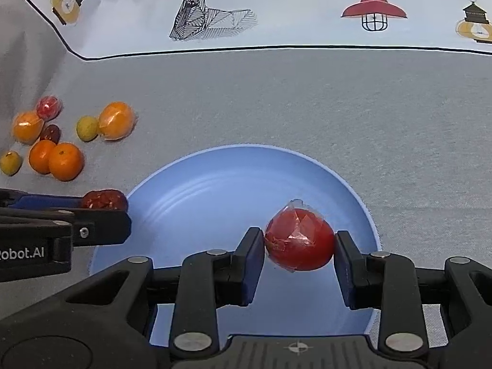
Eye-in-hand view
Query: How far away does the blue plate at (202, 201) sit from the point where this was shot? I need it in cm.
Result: Roughly 27.5 centimeters.
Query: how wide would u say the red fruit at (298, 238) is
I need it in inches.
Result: About 1.1 inches, judging by the image.
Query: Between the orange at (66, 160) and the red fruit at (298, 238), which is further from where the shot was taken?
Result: The orange, it's more distant.
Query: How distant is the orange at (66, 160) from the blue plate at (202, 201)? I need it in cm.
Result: Approximately 15.5 centimeters.
